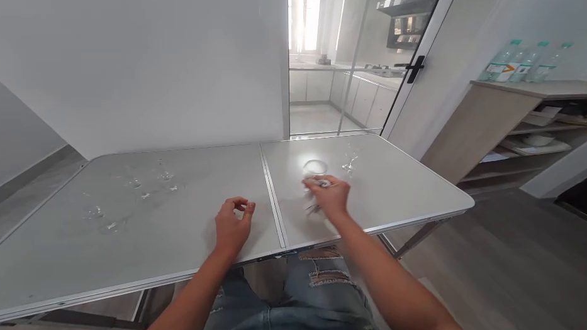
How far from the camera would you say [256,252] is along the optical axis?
476 millimetres

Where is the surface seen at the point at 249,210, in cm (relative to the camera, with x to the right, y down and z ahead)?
(-10.2, 14.0, 47.4)

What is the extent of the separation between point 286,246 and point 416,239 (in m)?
0.688

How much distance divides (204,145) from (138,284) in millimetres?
522

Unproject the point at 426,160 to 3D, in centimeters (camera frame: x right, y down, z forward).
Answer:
(92.2, -4.5, 129.1)

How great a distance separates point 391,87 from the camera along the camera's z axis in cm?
182.2

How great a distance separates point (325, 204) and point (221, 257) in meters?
0.248

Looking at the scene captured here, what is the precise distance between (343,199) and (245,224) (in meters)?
0.225

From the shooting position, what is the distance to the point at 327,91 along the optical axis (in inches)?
113.08

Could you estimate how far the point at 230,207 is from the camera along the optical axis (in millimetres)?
457

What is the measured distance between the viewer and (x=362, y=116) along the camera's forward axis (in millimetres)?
2299

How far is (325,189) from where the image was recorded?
0.443 metres

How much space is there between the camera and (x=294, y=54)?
9.480 ft

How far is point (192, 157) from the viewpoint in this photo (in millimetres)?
752

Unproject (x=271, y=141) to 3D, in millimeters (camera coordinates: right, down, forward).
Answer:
(-95, -138, 841)

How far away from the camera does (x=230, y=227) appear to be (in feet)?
1.439
